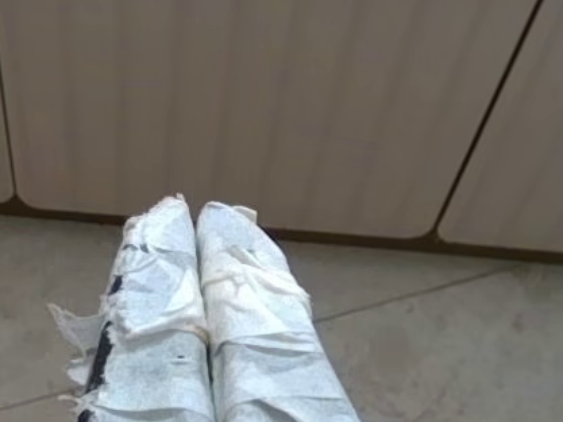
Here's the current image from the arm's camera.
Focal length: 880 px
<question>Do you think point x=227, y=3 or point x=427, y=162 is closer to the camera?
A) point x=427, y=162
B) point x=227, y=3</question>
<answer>B</answer>
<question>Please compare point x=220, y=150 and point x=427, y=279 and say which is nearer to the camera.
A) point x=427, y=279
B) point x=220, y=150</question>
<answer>B</answer>
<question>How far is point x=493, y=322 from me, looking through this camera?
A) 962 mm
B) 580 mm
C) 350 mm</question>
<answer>A</answer>
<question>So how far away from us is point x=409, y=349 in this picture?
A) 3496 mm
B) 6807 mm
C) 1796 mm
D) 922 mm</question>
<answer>D</answer>
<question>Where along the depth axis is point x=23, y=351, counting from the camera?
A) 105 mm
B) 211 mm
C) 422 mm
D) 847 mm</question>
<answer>D</answer>
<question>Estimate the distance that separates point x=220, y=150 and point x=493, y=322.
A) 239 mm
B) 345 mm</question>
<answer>B</answer>
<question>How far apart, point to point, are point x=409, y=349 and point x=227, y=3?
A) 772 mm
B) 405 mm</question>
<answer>B</answer>
